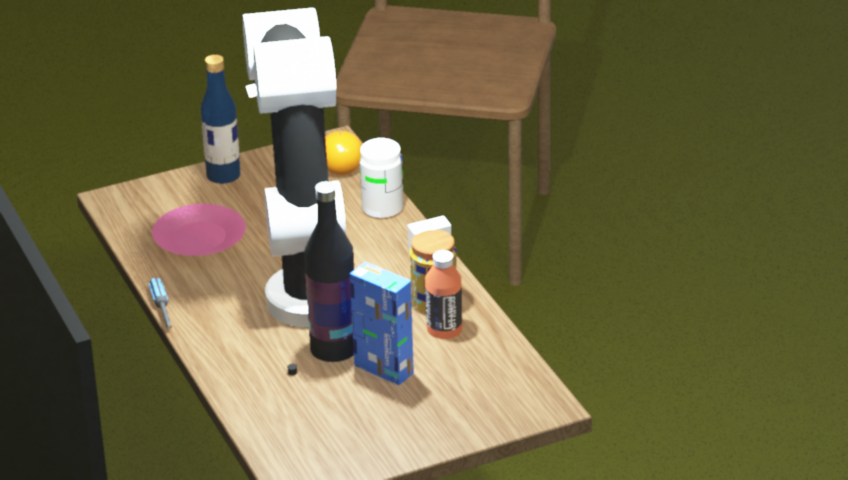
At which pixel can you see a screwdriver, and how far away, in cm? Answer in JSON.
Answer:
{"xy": [160, 299], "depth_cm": 408.1}

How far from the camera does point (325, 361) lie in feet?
13.008

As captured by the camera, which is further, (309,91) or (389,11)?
(389,11)

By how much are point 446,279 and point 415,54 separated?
175.4cm

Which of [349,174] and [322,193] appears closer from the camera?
[322,193]

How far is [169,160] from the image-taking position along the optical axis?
20.218 feet

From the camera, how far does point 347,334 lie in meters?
3.943

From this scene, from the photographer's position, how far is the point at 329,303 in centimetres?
390.0

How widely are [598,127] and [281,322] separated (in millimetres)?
2322

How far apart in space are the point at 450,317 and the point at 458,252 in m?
1.822

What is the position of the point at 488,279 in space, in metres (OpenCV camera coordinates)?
(0.145, 0.089, 5.712)

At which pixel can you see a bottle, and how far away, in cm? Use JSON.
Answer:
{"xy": [443, 297], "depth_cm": 396.2}

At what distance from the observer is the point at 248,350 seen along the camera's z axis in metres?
3.994

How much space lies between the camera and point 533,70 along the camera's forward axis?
18.272 ft

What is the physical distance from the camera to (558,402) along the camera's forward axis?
3.865 metres

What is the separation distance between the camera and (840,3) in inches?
265.26

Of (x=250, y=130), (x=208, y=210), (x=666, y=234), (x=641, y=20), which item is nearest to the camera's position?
(x=208, y=210)

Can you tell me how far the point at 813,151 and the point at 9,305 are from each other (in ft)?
9.411

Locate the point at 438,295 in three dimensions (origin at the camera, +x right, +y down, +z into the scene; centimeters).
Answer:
(2.3, 8.7, 396.2)
